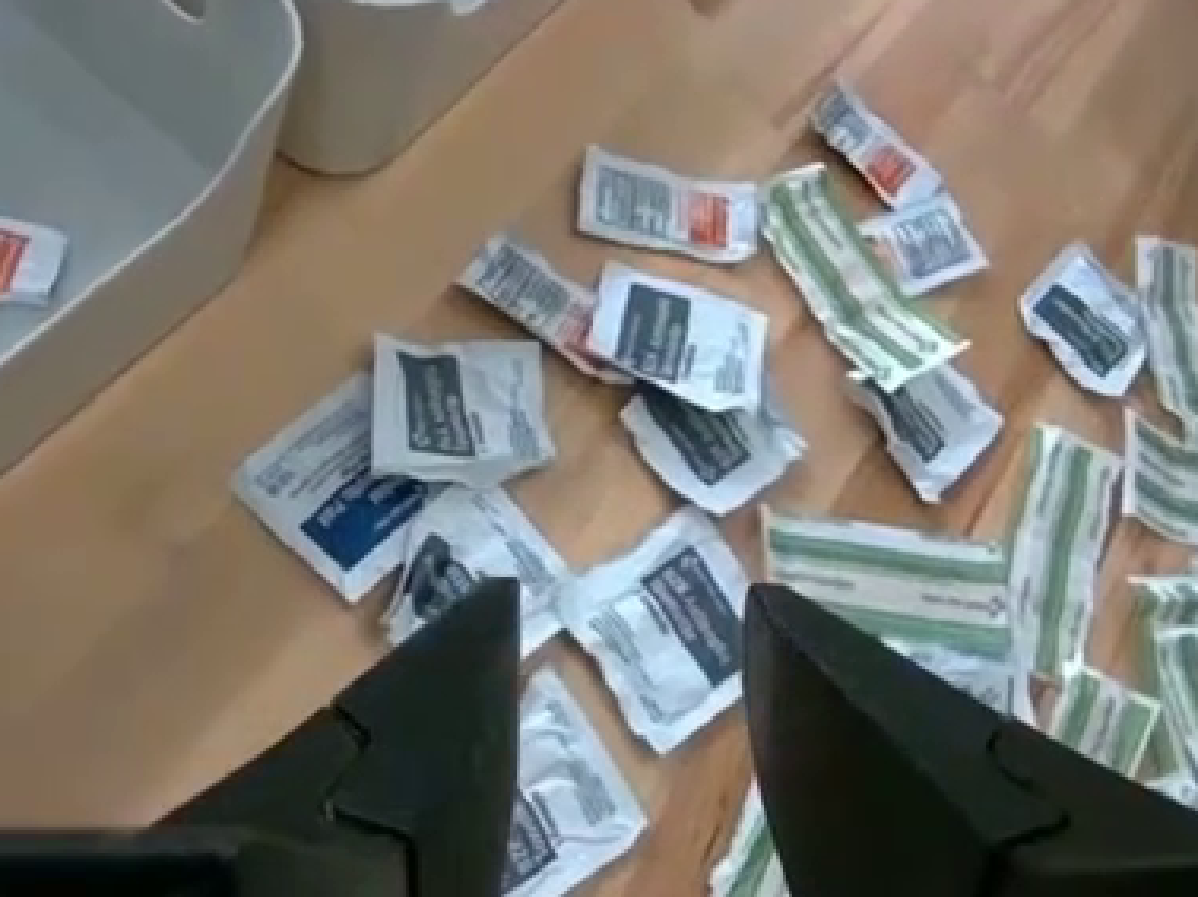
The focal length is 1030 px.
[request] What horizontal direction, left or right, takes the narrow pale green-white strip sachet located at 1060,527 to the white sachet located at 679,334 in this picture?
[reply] left
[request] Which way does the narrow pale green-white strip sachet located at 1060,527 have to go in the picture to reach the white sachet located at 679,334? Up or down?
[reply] up
